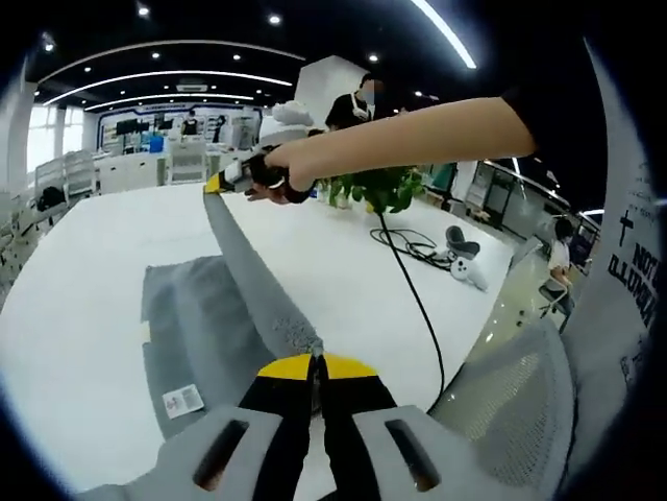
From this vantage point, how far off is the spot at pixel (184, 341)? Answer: approx. 236 mm
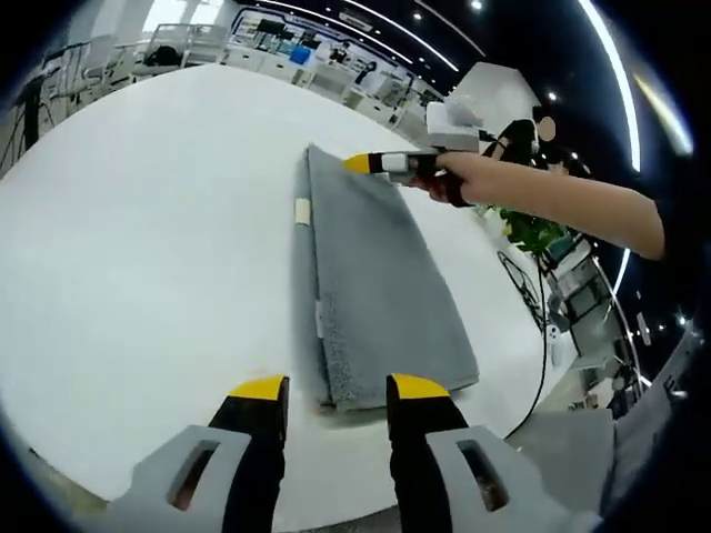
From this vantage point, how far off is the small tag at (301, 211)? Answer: approx. 242 mm
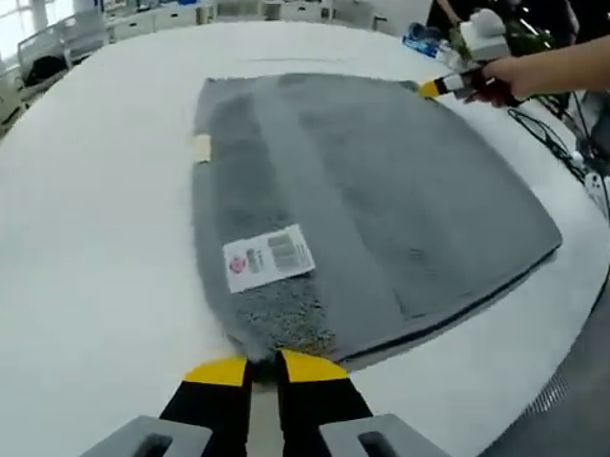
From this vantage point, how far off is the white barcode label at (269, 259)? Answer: approx. 146 mm
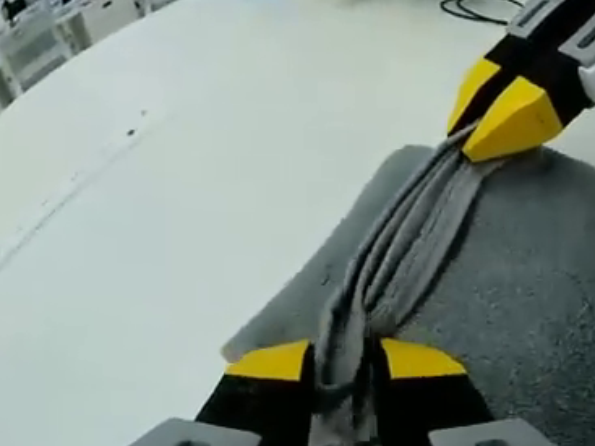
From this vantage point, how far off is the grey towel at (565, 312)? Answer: approx. 101 mm
